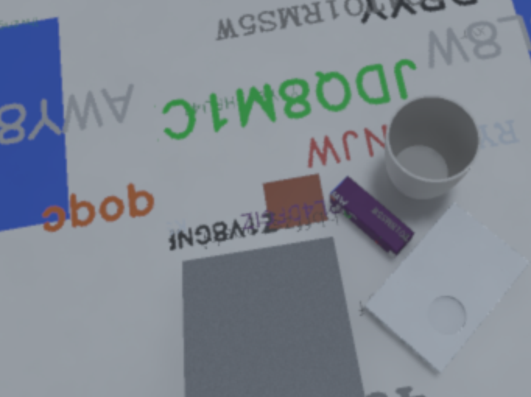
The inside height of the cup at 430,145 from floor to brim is 5.6 cm.
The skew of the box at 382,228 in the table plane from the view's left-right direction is 44 degrees.
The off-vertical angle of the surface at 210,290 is 70 degrees.
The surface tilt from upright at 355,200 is 89 degrees.
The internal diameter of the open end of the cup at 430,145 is 4.7 cm.
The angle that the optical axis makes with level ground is 73 degrees.
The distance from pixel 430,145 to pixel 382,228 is 6.4 cm.
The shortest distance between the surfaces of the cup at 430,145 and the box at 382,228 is 1.3 cm.
